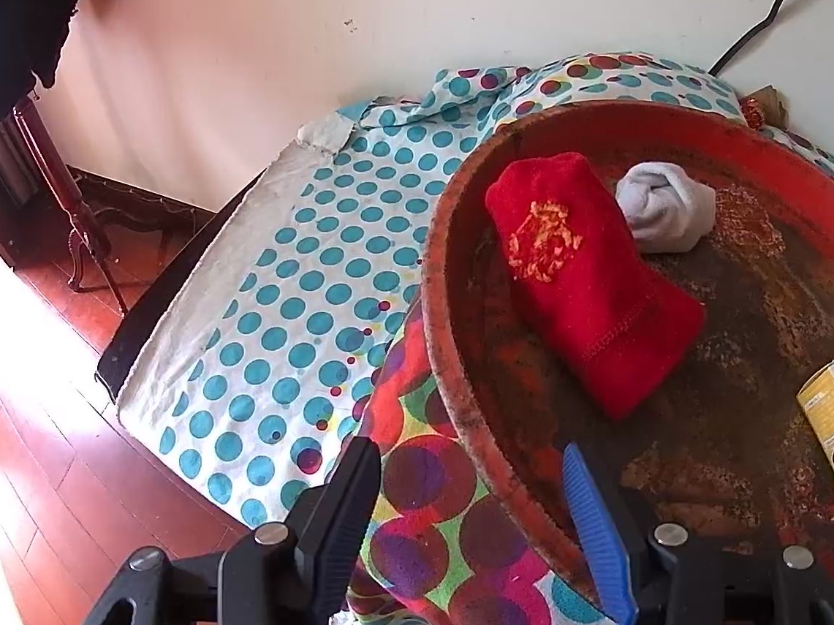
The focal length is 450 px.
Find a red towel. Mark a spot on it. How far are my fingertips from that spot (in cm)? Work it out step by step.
Where the fingertips would meet: pixel (469, 444), depth ~ 13.1 cm
Red towel: pixel (588, 275), depth ~ 15.4 cm
Ahead = object depth - fingertip depth = 15.4 - 13.1 = 2.3 cm
Right of the fingertips ~ 4.2 cm
Down from the fingertips ~ -5.3 cm
Total distance = sqrt(ahead**2 + right**2 + down**2) = sqrt(2.3**2 + 4.2**2 + (-5.3)**2) = 7.1 cm
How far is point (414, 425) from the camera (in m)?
0.168
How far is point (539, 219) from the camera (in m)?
0.159
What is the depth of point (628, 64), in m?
0.332
